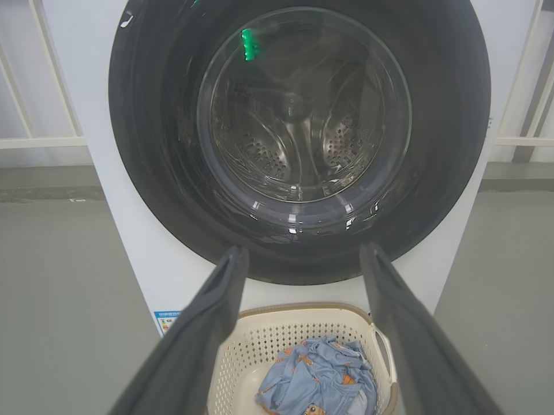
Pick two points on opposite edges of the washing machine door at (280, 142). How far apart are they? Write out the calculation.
Actual size: about 46.0 cm
Opposite edges: (116, 142), (483, 142)
Size in the image = 483 - 116 = 367 px
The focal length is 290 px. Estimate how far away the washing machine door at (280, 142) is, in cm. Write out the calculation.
Distance from the camera = focal length * actual size / size in the image = 290 * 46.0 / 367 = 36.3 cm
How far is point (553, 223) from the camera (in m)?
1.073
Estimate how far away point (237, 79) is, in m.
0.373
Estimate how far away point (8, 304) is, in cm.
64.1
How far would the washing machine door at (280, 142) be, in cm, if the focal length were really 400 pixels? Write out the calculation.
Distance from the camera = focal length * actual size / size in the image = 400 * 46.0 / 367 = 50.1 cm
